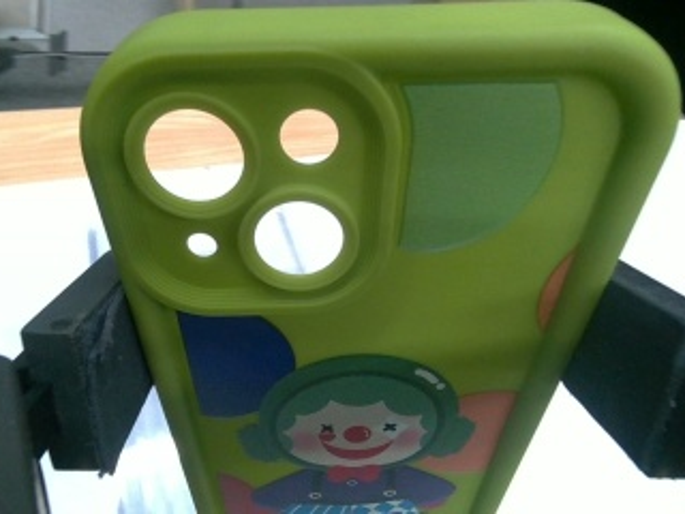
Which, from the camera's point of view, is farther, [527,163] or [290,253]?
[290,253]

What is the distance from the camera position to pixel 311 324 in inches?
3.05

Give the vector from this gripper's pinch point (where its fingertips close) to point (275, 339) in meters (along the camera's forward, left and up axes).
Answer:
(-0.034, 0.012, -0.008)

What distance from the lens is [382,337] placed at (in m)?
0.081

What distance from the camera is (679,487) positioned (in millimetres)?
308

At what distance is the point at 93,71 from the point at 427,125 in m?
1.617

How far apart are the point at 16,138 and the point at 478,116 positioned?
399 mm

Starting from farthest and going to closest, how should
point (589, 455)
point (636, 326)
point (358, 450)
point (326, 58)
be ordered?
point (589, 455)
point (358, 450)
point (636, 326)
point (326, 58)

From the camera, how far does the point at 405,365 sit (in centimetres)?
8.5

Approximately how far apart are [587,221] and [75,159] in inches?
14.66

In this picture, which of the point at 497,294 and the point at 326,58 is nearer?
the point at 326,58

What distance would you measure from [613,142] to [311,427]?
0.070m

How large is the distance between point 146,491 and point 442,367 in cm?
20.5

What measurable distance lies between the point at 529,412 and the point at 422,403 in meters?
0.022

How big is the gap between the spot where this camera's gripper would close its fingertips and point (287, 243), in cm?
22.3

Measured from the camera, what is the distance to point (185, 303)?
7.1cm

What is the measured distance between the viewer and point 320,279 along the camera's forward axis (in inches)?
2.82

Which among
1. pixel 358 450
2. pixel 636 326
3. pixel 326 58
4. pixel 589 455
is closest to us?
pixel 326 58

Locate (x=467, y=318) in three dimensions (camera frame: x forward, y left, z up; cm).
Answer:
(8.1, -2.1, -1.0)

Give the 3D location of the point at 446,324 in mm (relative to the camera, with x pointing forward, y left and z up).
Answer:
(81, -17, -11)

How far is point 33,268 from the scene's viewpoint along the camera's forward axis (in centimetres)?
26.9

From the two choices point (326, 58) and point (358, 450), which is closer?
point (326, 58)

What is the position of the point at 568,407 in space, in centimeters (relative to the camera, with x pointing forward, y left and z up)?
(31.8, -14.7, -9.9)

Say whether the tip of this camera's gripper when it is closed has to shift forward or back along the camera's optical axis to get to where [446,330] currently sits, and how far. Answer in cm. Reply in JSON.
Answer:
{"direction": "back", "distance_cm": 3.1}

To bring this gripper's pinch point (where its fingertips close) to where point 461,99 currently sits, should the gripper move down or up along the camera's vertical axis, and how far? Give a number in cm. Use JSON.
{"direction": "up", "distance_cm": 2.7}

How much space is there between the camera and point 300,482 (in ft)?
0.344

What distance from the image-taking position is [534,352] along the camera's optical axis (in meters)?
0.087
